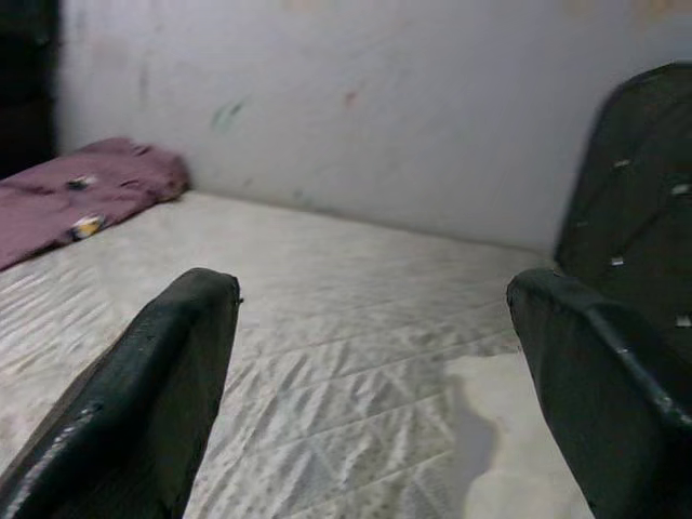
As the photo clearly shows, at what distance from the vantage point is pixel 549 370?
87 mm

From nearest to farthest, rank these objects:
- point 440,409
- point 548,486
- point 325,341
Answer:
point 548,486
point 440,409
point 325,341

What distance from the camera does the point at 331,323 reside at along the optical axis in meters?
0.876

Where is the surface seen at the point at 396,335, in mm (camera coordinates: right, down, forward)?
(97, 158, 864)

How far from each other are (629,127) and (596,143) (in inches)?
7.05

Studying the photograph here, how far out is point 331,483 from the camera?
0.552 metres

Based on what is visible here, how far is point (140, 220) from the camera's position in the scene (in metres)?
1.277

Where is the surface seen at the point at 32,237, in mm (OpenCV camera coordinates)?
(-760, -44, 1061)

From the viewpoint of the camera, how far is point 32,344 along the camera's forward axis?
2.419 ft

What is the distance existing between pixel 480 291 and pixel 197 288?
105.5 centimetres

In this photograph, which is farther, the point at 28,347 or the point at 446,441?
the point at 28,347

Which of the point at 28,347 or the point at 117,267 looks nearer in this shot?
the point at 28,347

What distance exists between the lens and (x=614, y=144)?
3.345ft

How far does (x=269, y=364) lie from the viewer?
744 millimetres

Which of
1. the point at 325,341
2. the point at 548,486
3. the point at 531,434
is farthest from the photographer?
the point at 325,341

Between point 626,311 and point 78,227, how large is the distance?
51.64 inches

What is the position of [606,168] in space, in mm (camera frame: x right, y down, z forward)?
(616, -208, 1042)

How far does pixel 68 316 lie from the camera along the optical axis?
817 millimetres

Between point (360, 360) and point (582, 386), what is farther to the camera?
point (360, 360)

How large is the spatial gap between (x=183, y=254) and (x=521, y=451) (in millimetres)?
894

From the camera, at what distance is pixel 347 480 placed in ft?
1.834

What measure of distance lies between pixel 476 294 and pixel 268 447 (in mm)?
643

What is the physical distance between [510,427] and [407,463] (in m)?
0.167
